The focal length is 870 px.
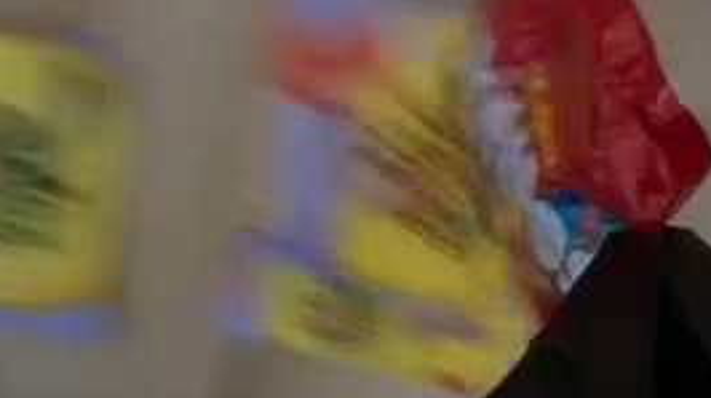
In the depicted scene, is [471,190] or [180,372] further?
[180,372]

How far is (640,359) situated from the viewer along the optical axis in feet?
0.230

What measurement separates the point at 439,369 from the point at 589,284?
158mm

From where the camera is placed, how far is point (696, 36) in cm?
20.1

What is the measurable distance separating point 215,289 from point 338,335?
0.035 m

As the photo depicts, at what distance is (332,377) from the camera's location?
0.249 meters

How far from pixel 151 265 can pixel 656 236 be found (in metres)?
0.175

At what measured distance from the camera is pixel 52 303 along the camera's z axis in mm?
255

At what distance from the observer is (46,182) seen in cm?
24.2

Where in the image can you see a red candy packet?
[584,65]

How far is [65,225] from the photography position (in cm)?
24.5

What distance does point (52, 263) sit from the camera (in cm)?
24.8

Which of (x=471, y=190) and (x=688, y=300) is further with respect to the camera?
(x=471, y=190)

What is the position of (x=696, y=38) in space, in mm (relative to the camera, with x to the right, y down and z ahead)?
(84, -39, 201)

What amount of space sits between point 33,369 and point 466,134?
0.141 meters

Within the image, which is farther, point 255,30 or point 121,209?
point 121,209

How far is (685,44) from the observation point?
0.202 metres

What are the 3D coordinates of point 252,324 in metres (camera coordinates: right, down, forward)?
(-0.026, 0.033, 0.249)
